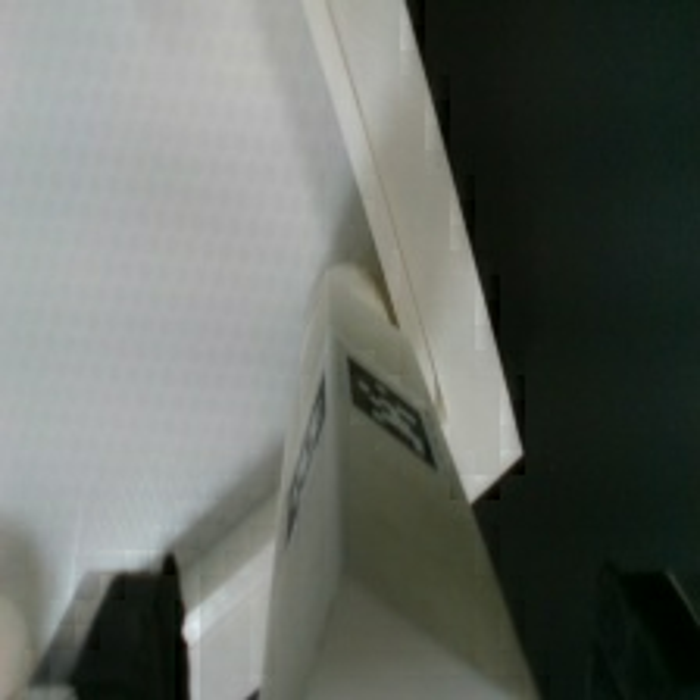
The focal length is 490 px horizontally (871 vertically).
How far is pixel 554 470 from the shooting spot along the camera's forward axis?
205 mm

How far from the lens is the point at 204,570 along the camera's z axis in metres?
0.194

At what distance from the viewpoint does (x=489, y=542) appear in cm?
20.8

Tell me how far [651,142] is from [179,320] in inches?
7.16

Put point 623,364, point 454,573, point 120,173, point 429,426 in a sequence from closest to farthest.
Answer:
point 454,573 < point 429,426 < point 120,173 < point 623,364

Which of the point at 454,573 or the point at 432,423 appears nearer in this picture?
the point at 454,573

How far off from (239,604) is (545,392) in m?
0.128

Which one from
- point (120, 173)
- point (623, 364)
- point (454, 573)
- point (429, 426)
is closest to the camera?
point (454, 573)

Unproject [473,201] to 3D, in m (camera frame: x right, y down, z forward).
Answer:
(0.045, -0.030, 0.186)

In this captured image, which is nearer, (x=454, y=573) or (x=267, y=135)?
(x=454, y=573)

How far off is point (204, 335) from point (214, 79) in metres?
0.053

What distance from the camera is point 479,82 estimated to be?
0.590 feet

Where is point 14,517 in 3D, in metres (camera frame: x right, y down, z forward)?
(-0.135, 0.038, 0.195)

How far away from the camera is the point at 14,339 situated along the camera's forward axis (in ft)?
0.605

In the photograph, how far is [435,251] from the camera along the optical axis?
0.161m

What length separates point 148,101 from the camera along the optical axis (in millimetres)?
174

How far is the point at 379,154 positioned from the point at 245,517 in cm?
10.0

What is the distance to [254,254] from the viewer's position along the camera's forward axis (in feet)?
0.603

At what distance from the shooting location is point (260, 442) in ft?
0.641

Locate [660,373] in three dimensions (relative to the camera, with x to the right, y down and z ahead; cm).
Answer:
(12.4, 0.7, 20.1)

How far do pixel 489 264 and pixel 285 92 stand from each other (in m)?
0.084

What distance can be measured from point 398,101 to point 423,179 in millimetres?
16

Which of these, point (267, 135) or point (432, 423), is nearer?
point (432, 423)
